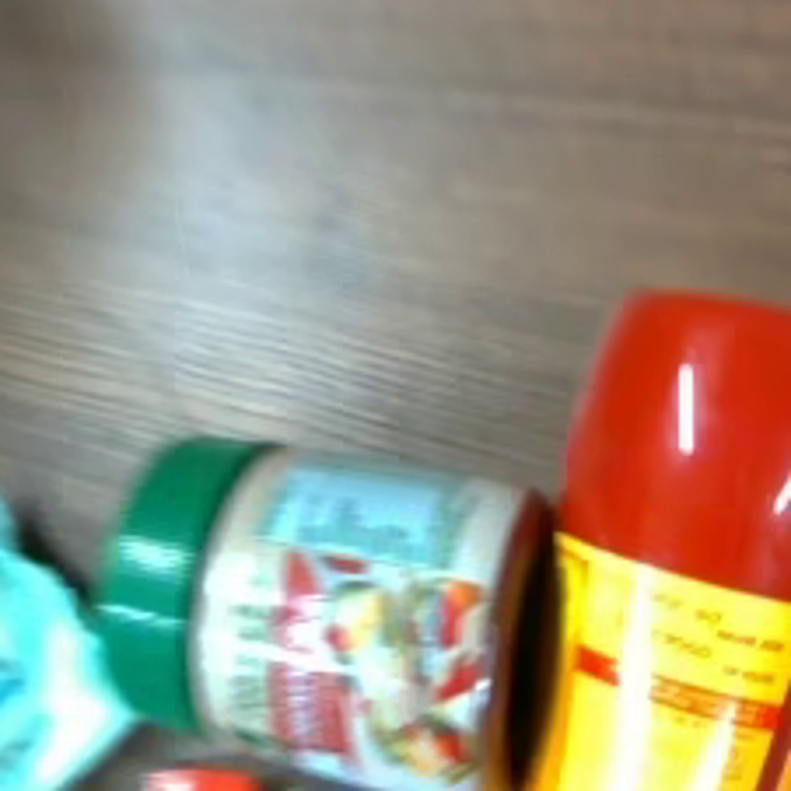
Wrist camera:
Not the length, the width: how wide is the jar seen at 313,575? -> 8.5 cm
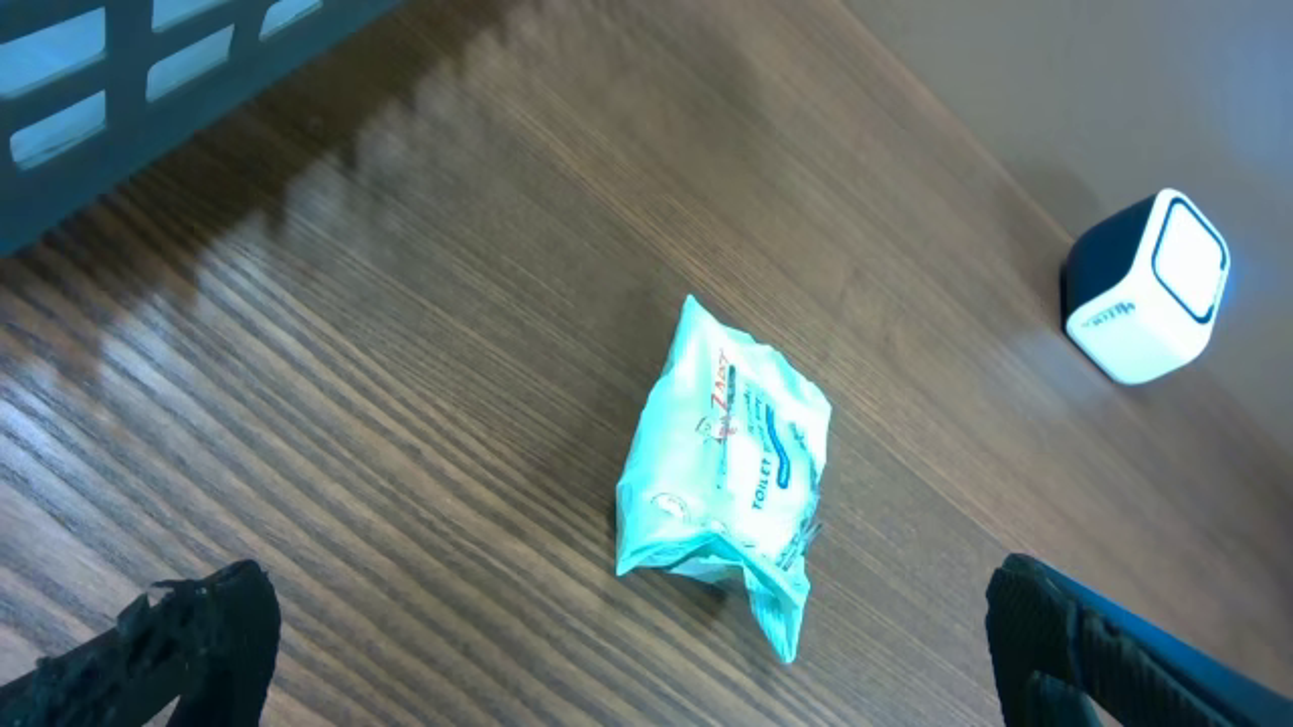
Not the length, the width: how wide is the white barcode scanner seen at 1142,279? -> 13.6 cm
